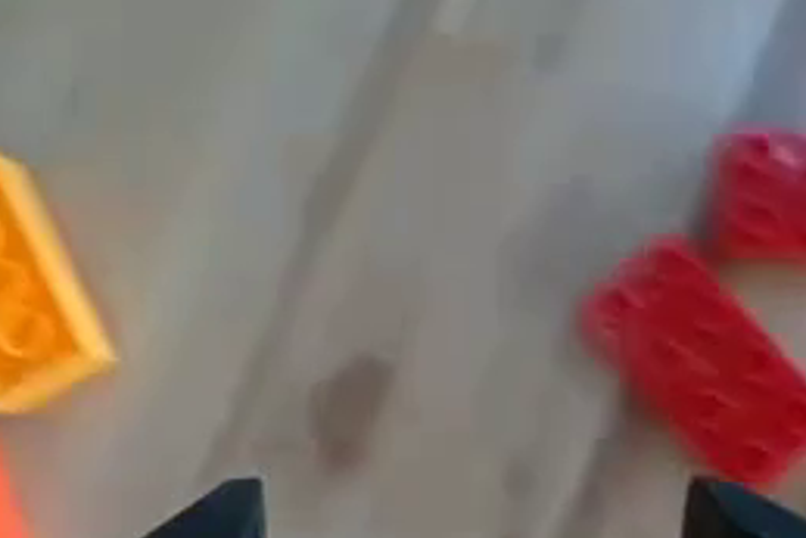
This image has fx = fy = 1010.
Operator: Is the red block @ x=714, y=374 skinnier than 5 centimetres? Format: JSON
Robot: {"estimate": true}
Operator: left or right: which way must the red block @ x=714, y=374 shift to be centred horizontally in the frame? Format: JSON
Robot: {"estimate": "left"}
